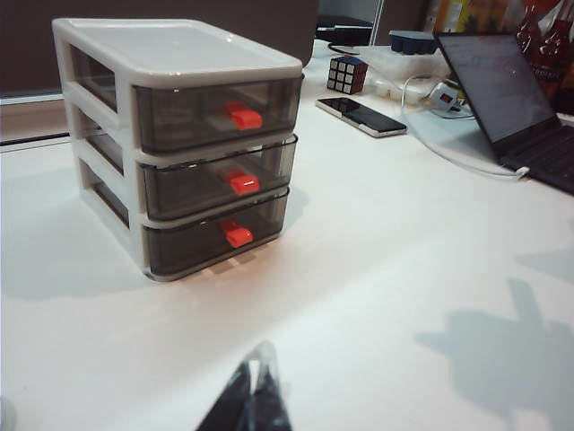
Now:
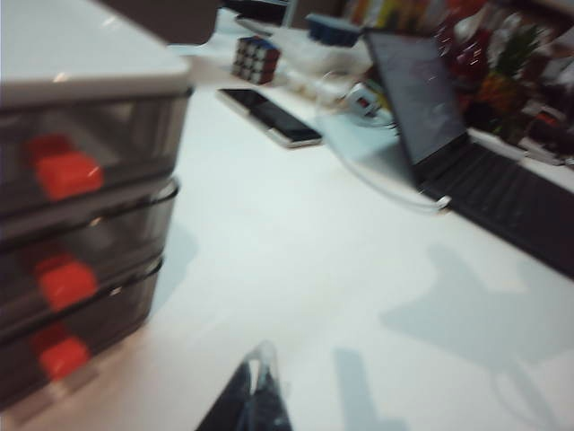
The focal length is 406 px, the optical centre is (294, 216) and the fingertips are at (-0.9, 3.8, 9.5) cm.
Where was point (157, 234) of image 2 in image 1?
[285, 174]
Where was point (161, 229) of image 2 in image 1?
[288, 167]
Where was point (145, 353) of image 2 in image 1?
[281, 250]
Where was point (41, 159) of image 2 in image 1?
[232, 112]
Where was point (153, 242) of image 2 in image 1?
[283, 178]
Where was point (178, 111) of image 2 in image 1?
[296, 90]
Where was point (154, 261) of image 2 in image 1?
[285, 188]
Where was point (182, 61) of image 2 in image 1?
[298, 60]
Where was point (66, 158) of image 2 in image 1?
[244, 111]
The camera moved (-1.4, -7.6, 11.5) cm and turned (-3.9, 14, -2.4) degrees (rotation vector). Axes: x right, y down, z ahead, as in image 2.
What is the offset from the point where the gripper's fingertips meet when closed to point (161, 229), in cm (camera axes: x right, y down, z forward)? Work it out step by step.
Same point in image 1: (288, 167)
Lens distortion: small
With the camera's turn undone = (288, 167) rotated by (3.9, -14, 2.4) degrees = (189, 134)
Disparity in y = 134 - 229 = -95 px
Pixels from centre = 134 - 216 = -82 px
Depth = (focal length * move down - pixels from centre * move ahead) / disparity = (406 * (-7.6) - (-82) * 11.5) / (-95) = (-3085.6 - (-943)) / (-95) = -2142.6 / (-95) = 22.6 cm
Right of the camera = (x - centre x) * depth / focal length = (161 - 294) * 22.6 / 406 = -7.4 cm
Down from the camera = (y - centre y) * depth / focal length = (229 - 216) * 22.6 / 406 = 0.7 cm
From the fingertips = (right, down, depth) - fingertips = (-7.4, 0.7, 22.6) - (-0.9, 3.8, 9.5) = (-6.5, -3.1, 13.1) cm
Between the fingers? no
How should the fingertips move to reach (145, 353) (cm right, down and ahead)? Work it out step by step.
Same point in image 1: (281, 250)
Lens distortion: small
With the camera's turn undone = (281, 250) rotated by (3.9, -14, 2.4) degrees = (178, 220)
Disparity in y = 220 - 353 = -133 px
Pixels from centre = 220 - 216 = 4 px
Depth = (focal length * move down - pixels from centre * move ahead) / disparity = (406 * (-7.6) - 4 * 11.5) / (-133) = (-3085.6 - 46) / (-133) = -3131.6 / (-133) = 23.5 cm
Right of the camera = (x - centre x) * depth / focal length = (145 - 294) * 23.5 / 406 = -8.6 cm
Down from the camera = (y - centre y) * depth / focal length = (353 - 216) * 23.5 / 406 = 7.9 cm
From the fingertips = (right, down, depth) - fingertips = (-8.6, 7.9, 23.5) - (-0.9, 3.8, 9.5) = (-7.7, 4.1, 14.0) cm
Between the fingers? no
